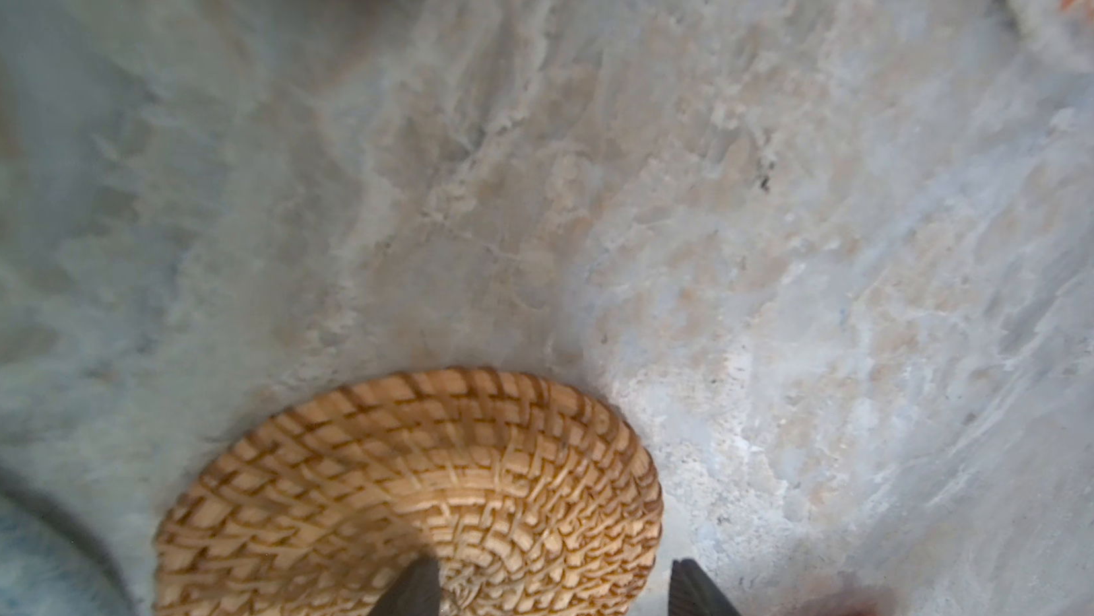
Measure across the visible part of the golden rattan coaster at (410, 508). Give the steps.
True size ≈ 10.4 cm
Edge pixels: (158, 532), (661, 532)
Size in the image = 661 - 158 = 503 px
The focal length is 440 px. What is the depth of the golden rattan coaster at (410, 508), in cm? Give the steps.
Distance from the camera = focal length · true size / size in the image = 440 · 10.4 / 503 = 9.1 cm
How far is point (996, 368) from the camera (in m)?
0.134
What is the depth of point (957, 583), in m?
0.199
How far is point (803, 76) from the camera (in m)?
0.079
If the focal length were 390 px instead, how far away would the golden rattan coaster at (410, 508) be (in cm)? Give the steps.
Distance from the camera = focal length · true size / size in the image = 390 · 10.4 / 503 = 8.1 cm
